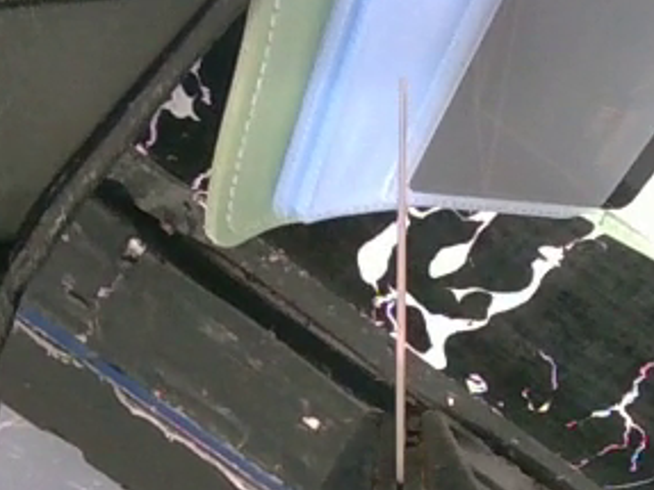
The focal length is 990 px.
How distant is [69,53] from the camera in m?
0.13

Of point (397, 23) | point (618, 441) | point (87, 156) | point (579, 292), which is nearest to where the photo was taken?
point (87, 156)

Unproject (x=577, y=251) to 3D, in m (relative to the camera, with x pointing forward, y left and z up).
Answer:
(0.233, -0.060, -0.002)

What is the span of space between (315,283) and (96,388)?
0.363 ft

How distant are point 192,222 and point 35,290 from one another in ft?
0.25

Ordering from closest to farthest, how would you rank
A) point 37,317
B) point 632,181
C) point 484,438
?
point 632,181
point 484,438
point 37,317

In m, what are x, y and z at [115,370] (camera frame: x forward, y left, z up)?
(0.340, 0.071, -0.043)

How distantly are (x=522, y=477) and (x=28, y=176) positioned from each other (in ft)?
0.65

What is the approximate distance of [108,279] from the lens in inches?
12.47

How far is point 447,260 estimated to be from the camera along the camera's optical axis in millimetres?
251

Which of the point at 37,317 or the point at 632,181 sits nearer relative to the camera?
the point at 632,181

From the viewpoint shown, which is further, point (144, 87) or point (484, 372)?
point (484, 372)

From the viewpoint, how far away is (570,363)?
0.26m

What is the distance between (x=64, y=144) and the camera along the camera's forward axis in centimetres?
13.6

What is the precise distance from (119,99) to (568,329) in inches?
5.84

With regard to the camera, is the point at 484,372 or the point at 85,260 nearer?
the point at 484,372

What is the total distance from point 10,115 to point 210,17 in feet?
0.10

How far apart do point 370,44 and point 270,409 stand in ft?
0.61

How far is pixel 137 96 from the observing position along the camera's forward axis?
0.445 feet

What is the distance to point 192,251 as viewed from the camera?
0.29 metres

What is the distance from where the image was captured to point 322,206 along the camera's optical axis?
0.18m

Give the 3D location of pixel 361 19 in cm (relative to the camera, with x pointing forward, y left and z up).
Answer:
(15.4, -0.6, 3.5)

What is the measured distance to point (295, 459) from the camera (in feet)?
1.09
